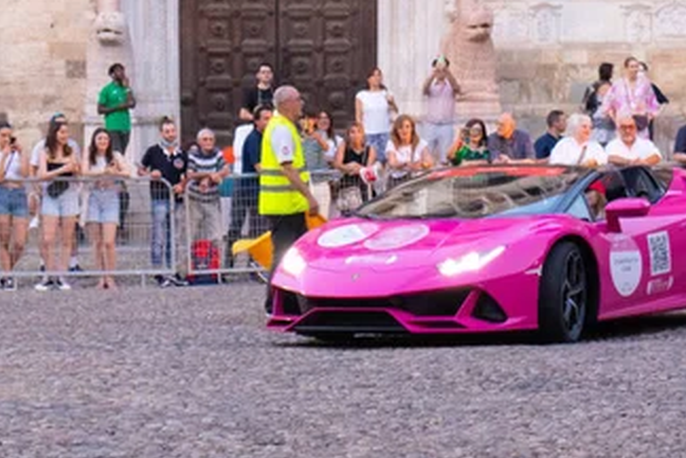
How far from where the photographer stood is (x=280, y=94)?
19.2 meters

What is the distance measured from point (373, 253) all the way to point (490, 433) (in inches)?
194

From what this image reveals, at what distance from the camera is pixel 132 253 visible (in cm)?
2289

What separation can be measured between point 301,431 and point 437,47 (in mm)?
18124

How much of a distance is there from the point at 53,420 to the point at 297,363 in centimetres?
318

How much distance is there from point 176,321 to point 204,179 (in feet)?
16.6

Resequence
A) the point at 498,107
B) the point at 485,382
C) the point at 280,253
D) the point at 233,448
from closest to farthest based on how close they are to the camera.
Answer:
the point at 233,448
the point at 485,382
the point at 280,253
the point at 498,107

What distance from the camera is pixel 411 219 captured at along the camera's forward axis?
16.6 metres

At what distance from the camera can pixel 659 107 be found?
27.2 m

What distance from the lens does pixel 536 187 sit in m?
16.8

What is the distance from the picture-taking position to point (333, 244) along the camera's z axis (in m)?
16.5

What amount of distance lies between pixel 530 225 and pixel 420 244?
0.69 meters

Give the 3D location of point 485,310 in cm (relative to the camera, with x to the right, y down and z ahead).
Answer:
(86, 49, 1581)

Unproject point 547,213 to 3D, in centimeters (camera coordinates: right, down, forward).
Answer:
(128, -10, 1633)

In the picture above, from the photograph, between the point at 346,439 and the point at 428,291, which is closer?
the point at 346,439

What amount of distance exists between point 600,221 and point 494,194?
0.76 meters

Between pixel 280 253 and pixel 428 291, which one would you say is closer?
pixel 428 291

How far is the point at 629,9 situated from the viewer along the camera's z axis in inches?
1162

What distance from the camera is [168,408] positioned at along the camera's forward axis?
41.0ft

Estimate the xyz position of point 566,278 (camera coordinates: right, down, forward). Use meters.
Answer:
(1.38, 0.31, 16.10)

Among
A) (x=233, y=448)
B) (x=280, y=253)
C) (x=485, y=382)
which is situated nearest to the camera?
(x=233, y=448)

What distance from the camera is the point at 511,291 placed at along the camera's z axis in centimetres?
1577

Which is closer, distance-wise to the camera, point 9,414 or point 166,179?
point 9,414
